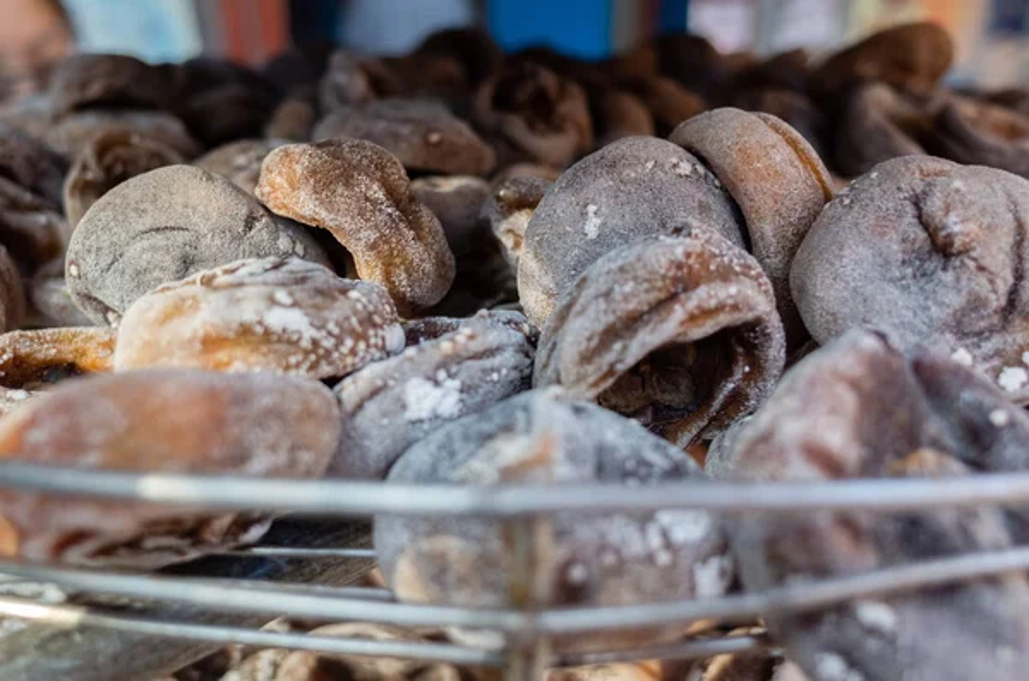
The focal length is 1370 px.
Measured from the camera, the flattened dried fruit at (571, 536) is 0.20 metres away.
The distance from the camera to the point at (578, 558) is 0.20 metres.
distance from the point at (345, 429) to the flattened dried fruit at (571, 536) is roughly 0.05 metres
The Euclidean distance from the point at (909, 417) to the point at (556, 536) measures 0.06 metres.
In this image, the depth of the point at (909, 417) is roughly 0.21 metres.
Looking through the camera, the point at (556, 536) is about 0.20 metres away.
